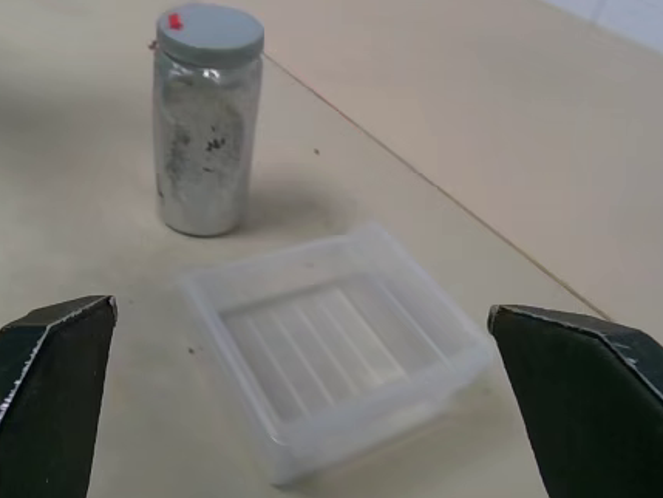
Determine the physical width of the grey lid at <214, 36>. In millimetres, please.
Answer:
49 millimeters
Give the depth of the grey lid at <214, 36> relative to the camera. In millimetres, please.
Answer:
284 millimeters
